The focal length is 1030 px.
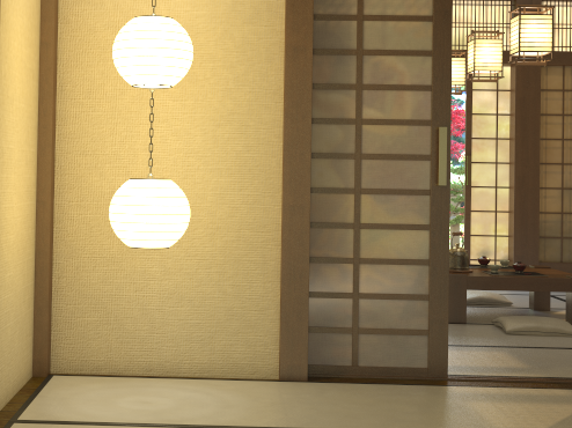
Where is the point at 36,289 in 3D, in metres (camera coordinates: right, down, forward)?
(-1.25, 0.38, 5.07)

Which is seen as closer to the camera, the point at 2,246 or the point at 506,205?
the point at 2,246

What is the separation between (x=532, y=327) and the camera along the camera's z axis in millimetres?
7072

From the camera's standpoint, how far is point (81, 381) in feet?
16.3

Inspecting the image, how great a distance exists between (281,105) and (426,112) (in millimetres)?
766

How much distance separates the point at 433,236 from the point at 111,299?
168 cm

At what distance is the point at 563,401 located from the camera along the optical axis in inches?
195

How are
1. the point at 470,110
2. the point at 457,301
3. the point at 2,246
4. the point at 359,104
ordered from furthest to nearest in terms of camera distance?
the point at 470,110 → the point at 457,301 → the point at 359,104 → the point at 2,246

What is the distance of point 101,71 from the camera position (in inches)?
203

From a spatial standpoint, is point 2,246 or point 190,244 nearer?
point 2,246

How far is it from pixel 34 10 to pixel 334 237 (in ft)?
6.27

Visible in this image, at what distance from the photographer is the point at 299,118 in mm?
5176

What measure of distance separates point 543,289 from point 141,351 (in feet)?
11.4

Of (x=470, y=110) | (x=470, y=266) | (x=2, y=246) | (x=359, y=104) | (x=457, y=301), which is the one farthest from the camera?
(x=470, y=110)

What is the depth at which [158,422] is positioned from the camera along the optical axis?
4195mm

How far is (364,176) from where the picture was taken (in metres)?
5.39

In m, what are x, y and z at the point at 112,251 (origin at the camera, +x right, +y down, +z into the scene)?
(-0.88, 0.19, 5.18)

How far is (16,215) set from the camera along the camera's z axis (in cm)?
456

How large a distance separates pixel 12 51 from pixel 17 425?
1.58 metres

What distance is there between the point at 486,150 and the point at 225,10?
6.14m

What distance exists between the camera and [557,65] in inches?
421

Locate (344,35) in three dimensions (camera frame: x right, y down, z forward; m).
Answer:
(0.30, -0.93, 5.36)

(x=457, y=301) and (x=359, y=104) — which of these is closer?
(x=359, y=104)
